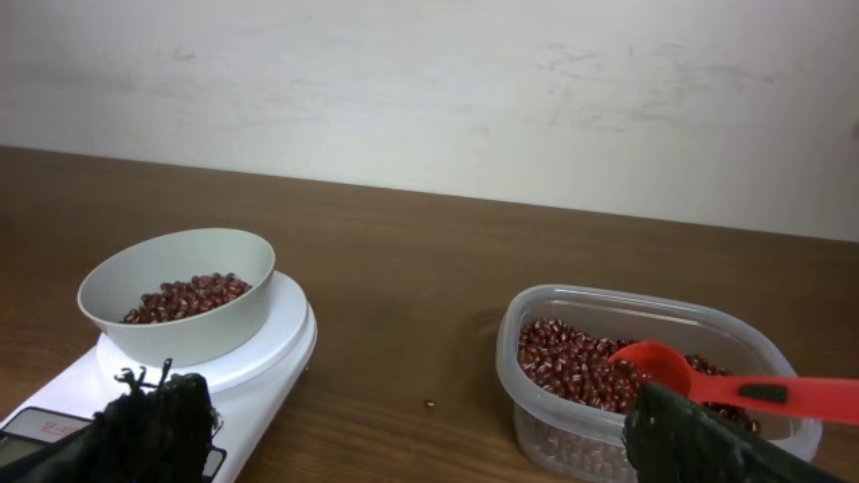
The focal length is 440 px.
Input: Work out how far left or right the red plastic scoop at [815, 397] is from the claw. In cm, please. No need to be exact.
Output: right: 18 cm
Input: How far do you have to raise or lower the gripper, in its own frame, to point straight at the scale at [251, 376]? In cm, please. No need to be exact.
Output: down: 13 cm
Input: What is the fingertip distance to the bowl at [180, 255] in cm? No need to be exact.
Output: 32 cm
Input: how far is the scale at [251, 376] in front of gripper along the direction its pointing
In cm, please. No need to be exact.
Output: 15 cm
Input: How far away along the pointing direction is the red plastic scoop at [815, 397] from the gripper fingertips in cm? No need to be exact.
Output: 8 cm
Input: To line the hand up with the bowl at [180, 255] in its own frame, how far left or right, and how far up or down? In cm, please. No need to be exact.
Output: left: 20 cm; down: 8 cm
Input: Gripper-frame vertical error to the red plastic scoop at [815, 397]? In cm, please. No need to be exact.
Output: down: 8 cm
